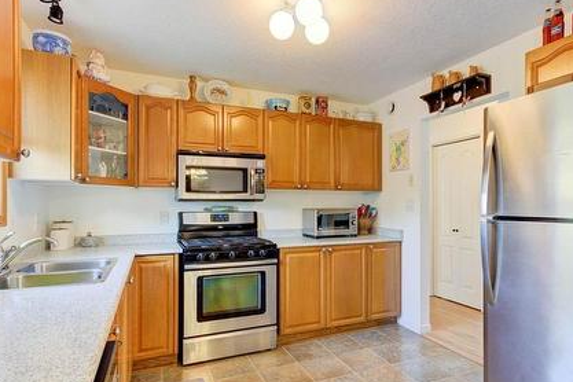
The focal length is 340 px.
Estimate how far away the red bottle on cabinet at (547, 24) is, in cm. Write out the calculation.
Opposite edges: (547, 8), (546, 44)
Actual size ≈ 19.7 cm
Size in pixels = sqrt((547 - 546)^2 + (44 - 8)^2) = 36 px
Depth = focal length * actual size / size in pixels = 340 * 19.7 / 36 = 186.1 cm
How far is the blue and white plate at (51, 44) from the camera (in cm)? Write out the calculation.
Opposite edges: (31, 39), (71, 45)
Actual size ≈ 24.4 cm
Size in pixels = sqrt((71 - 31)^2 + (45 - 39)^2) = 40 px
Depth = focal length * actual size / size in pixels = 340 * 24.4 / 40 = 207.4 cm
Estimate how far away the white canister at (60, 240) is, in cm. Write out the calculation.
Opposite edges: (48, 238), (73, 238)
Actual size ≈ 18.9 cm
Size in pixels = 73 - 48 = 25 px
Depth = focal length * actual size / size in pixels = 340 * 18.9 / 25 = 257.0 cm
